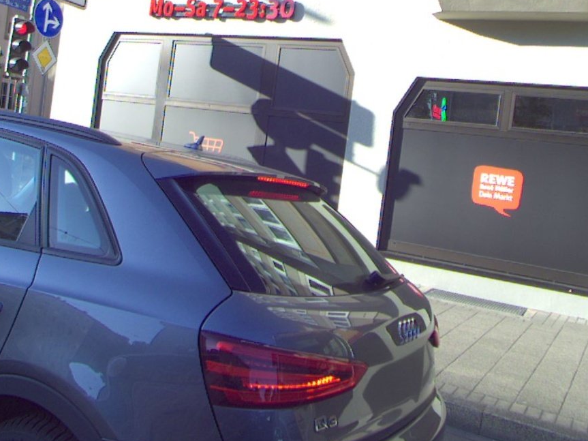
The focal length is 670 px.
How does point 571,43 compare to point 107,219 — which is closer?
point 107,219

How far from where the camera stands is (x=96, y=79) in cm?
1189

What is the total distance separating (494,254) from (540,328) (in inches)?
60.5

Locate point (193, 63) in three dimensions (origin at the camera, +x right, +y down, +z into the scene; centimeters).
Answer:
(-169, -253, 1100)

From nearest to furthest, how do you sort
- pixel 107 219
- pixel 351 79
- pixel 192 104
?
pixel 107 219, pixel 351 79, pixel 192 104

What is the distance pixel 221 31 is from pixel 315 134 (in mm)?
2357

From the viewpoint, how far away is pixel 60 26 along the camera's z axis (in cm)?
1025

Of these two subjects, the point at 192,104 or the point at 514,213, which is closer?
the point at 514,213

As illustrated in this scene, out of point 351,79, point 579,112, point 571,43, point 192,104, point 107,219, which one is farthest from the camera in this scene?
point 192,104

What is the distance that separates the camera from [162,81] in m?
11.3

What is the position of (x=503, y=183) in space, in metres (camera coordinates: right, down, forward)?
(2.72, -0.48, 9.01)

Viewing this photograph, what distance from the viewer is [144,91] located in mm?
11462

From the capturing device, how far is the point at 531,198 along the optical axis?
8.87 m

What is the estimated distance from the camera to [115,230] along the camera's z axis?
334 cm

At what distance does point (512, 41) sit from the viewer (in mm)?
8845

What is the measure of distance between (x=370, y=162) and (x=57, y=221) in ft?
21.9

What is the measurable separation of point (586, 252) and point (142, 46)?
7639mm

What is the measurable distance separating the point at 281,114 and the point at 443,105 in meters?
4.48

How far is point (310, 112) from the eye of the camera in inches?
399

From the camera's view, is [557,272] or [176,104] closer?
[557,272]

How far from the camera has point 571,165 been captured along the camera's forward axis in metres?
8.69

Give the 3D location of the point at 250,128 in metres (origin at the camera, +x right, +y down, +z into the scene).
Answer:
(-0.70, -1.41, 10.56)

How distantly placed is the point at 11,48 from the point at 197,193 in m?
31.7
